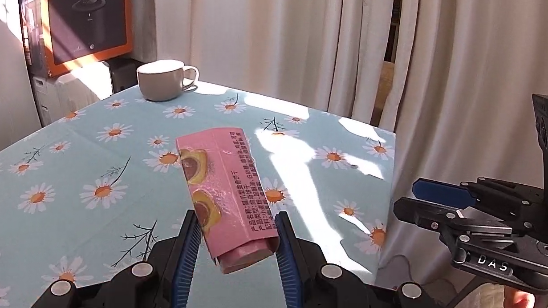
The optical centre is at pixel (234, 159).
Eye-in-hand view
- In centimetres, what is the displacement from the camera's optical center to the pink wrapper? Use the axes x right, y up, z backward.
= (-0.3, -1.5, -10.7)
